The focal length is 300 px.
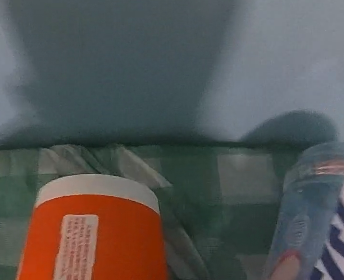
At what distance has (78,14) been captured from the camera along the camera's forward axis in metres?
0.104

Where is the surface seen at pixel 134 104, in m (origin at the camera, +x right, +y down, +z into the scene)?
(-0.019, -0.019, 0.158)

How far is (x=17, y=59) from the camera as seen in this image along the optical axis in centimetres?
12.1

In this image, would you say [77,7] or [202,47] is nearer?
[77,7]

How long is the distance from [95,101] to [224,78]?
0.068m

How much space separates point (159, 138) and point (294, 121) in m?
0.085

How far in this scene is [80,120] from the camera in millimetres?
169

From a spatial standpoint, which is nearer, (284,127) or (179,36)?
(179,36)

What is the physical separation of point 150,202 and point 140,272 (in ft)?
0.111

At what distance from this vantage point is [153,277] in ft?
0.326

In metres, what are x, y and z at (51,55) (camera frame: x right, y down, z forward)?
(-0.051, -0.040, 0.122)

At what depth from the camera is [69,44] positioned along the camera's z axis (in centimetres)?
11.8

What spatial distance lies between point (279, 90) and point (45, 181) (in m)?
0.147

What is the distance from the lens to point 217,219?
0.161 metres

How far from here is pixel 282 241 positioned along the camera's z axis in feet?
0.406

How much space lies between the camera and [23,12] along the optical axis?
0.323 ft

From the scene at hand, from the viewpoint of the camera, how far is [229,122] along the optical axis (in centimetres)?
17.2

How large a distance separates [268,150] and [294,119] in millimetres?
27

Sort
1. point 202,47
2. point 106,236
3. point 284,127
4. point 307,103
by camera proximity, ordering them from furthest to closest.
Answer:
point 284,127, point 307,103, point 202,47, point 106,236

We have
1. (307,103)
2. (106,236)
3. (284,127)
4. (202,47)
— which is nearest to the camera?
(106,236)

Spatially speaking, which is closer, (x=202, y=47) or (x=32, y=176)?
(x=202, y=47)

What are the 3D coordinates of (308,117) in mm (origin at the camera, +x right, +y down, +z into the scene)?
(80, -16, 161)

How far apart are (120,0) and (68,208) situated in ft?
0.265
